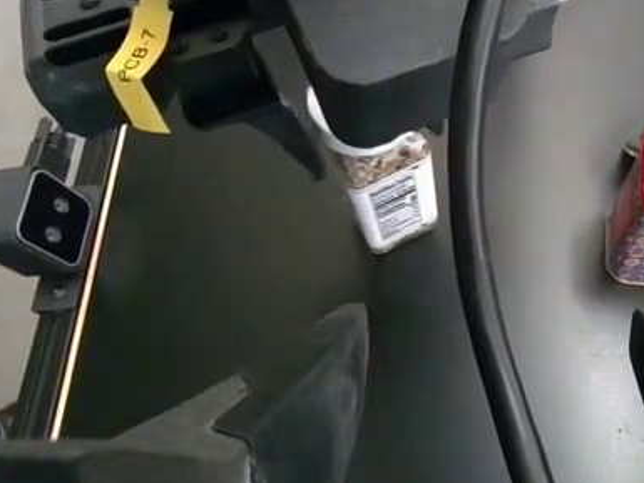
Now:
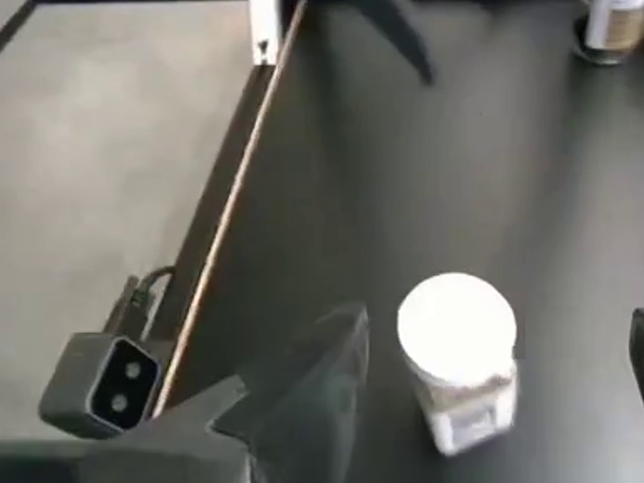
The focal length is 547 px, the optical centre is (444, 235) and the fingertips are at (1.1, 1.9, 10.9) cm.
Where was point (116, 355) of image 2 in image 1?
[38, 186]
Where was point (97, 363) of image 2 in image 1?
[21, 195]
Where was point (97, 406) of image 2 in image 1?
[29, 234]
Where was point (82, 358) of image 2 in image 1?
[4, 192]
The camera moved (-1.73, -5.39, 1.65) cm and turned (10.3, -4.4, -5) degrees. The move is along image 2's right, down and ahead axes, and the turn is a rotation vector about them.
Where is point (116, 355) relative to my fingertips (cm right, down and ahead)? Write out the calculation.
In image 1: (38, 186)
Lens distortion: small
Corrected for the turn = (38, 186) rotated by (-10.3, 4.4, 5) degrees = (103, 253)
Parallax in y = 253 − 355 = -102 px
Pixels from centre = 253 − 235 = 18 px
Depth = (focal length × move down − pixels from centre × move ahead) / parallax = (547 × (-5.39) − 18 × 1.65) / (-102) = (-2948.33 − 29.7) / (-102) = -2978.03 / (-102) = 29.2 cm
Right of the camera ≈ -17.7 cm
Down from the camera ≈ 6.4 cm
Offset = (right, down, depth) − fingertips = (-17.7, 6.4, 29.2) − (1.1, 1.9, 10.9) = (-18.8, 4.5, 18.3) cm
Would closing now pinch that exact spot? no
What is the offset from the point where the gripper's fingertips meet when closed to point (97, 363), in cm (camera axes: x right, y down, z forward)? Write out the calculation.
In image 1: (21, 195)
Lens distortion: small
Corrected for the turn = (21, 195) rotated by (-10.3, 4.4, 5) degrees = (86, 260)
Parallax in y = 260 − 363 = -103 px
Pixels from centre = 260 − 235 = 25 px
Depth = (focal length × move down − pixels from centre × move ahead) / parallax = (547 × (-5.39) − 25 × 1.65) / (-103) = (-2948.33 − 41.25) / (-103) = -2989.58 / (-103) = 29.0 cm
Right of the camera ≈ -18.6 cm
Down from the camera ≈ 6.9 cm
Offset = (right, down, depth) − fingertips = (-18.6, 6.9, 29.0) − (1.1, 1.9, 10.9) = (-19.7, 5.0, 18.1) cm
Would closing now pinch that exact spot? no
